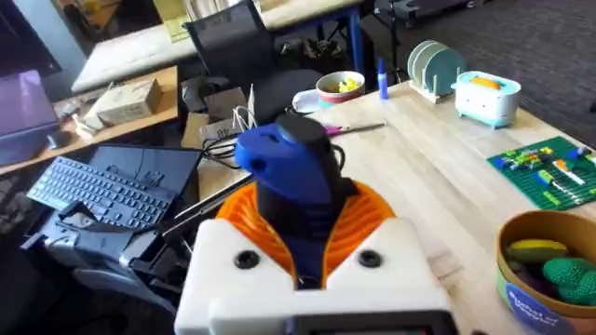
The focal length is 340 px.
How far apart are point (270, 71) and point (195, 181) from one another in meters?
1.183

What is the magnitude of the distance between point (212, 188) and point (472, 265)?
550 mm

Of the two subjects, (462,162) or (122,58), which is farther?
(122,58)

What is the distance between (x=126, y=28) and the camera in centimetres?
284.6

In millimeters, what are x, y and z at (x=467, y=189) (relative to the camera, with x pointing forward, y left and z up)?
(640, -310, -50)

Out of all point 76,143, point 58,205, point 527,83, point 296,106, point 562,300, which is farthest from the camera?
point 527,83

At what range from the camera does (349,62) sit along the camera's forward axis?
2.442 meters

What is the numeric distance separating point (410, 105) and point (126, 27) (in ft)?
9.203

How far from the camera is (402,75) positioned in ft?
8.165

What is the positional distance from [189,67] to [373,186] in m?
1.467

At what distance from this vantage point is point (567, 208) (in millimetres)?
569

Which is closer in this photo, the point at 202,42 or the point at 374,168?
the point at 374,168

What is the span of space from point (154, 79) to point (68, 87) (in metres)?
1.387

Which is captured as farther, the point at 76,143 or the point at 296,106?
the point at 76,143

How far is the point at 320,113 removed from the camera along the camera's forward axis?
0.938 m

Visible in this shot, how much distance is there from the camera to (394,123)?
839mm

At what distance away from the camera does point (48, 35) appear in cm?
214.2

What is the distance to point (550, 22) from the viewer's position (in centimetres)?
296.8

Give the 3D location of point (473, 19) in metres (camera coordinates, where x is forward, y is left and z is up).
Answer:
(3.320, -1.674, 1.406)

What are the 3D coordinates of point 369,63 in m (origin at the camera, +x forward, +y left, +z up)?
(2.429, -0.480, 0.708)

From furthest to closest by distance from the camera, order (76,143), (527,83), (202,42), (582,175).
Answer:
1. (527,83)
2. (202,42)
3. (76,143)
4. (582,175)

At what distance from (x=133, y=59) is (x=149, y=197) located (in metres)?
1.335

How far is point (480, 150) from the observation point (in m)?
0.712
